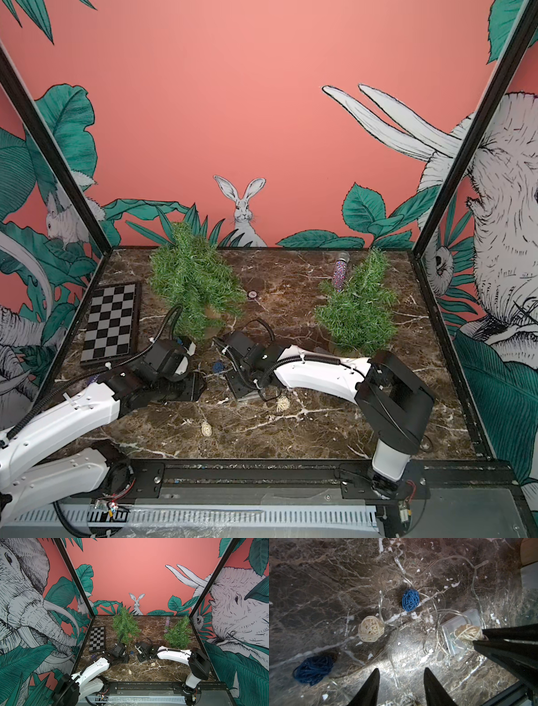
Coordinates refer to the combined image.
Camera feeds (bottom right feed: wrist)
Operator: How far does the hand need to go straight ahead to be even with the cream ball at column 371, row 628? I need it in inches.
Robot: 1.6 inches
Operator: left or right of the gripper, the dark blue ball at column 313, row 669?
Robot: left
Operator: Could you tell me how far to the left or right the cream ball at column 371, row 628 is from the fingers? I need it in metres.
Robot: left 0.039 metres
